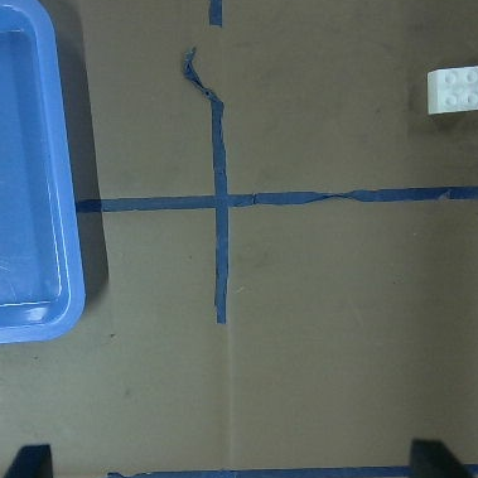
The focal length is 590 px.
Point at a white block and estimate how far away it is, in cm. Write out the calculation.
Position in the image: (454, 88)
Endpoints: (452, 69), (456, 111)
Size in the image = √((456 - 452)² + (111 - 69)²) = 42 px
Real size ≈ 3.1 cm
Distance from the camera = focal length · real size / size in the image = 590 · 3.1 / 42 = 43.5 cm
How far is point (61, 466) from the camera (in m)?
0.513
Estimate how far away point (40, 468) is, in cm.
13.4
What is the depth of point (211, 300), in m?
0.484
